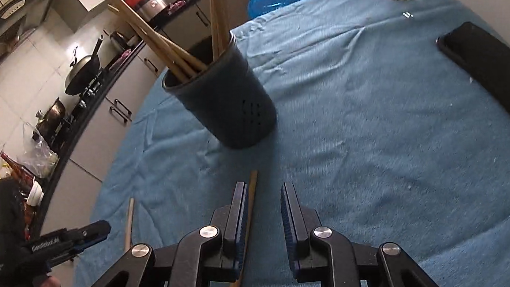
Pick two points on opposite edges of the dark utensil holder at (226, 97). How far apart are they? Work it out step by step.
True size ~ 6.8 cm
Opposite edges: (199, 120), (251, 70)
Apparent size = sqrt((251 - 199)**2 + (120 - 70)**2) = 72 px
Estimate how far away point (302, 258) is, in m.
0.07
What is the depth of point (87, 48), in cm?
132.9
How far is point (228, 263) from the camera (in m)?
0.07
